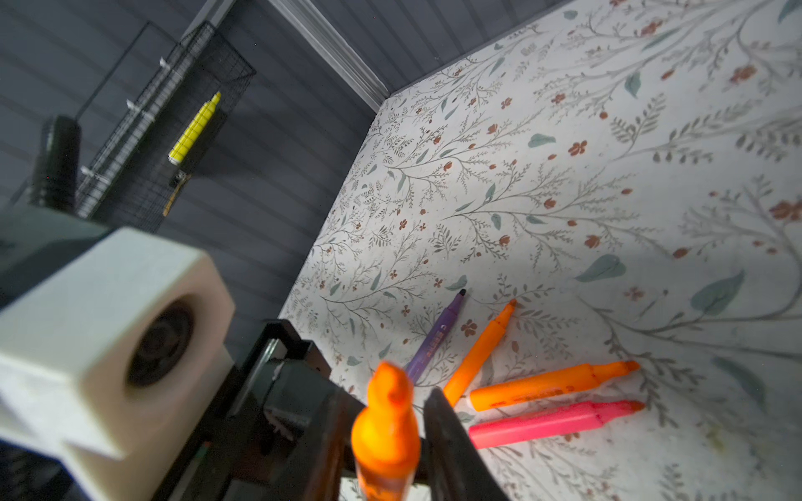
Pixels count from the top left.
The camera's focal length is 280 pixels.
Horizontally in the camera view, the space between the purple pen near (447, 319) and the pink-red pen near (583, 416) lies on which side of the purple pen near (447, 319), left or right?
Answer:
right
If an outpainting tool extended the scene outward past the pink-red pen near (583, 416), away from the purple pen near (447, 319), which border would grow, right or left?
Answer:
right
